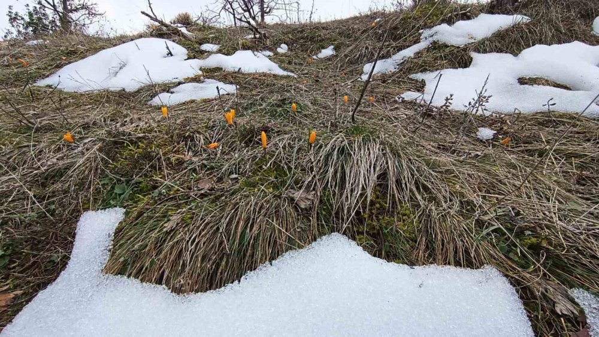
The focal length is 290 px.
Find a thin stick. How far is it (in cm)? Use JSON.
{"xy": [369, 77], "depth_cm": 101.2}
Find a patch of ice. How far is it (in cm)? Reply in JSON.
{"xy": [449, 38], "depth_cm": 206.8}
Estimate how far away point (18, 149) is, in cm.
115.4
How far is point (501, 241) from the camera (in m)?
0.895
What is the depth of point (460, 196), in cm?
100.1
